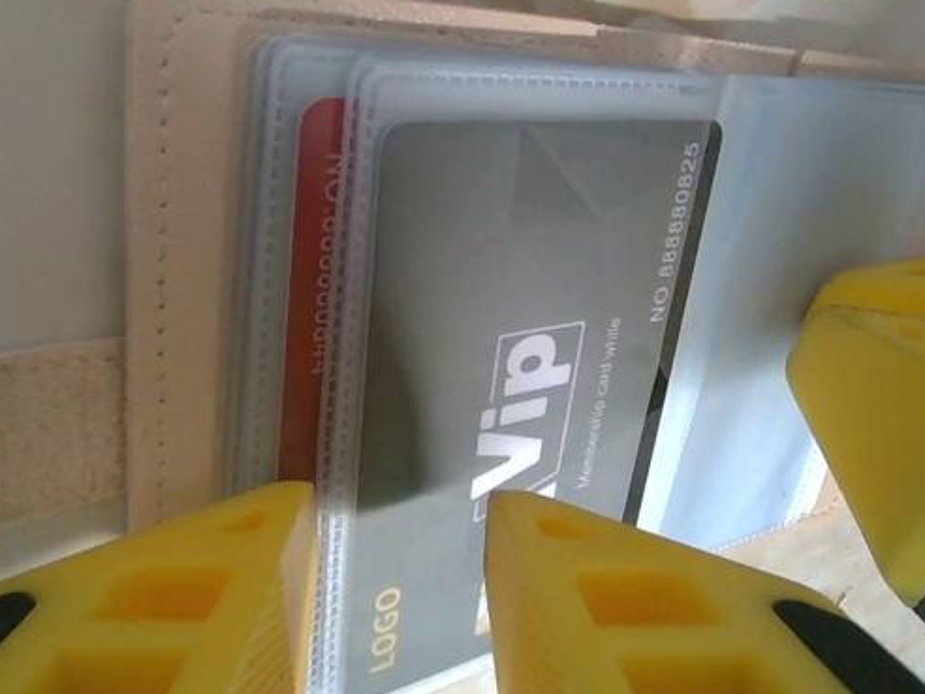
Q: Compared with panning left, does panning the camera right carry less or more chance of the red card @ x=313, y=303 blocking the middle of the view?
(A) less
(B) more
A: (A)
Q: Which half of the picture (left or right) would you mask so that the red card @ x=313, y=303 disappears?
(A) right
(B) left
A: (B)
